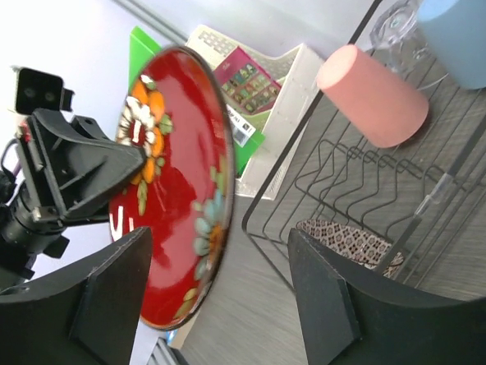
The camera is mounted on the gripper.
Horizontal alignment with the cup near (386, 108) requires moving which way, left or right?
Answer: right
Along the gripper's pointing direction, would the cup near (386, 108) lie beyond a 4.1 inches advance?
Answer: yep
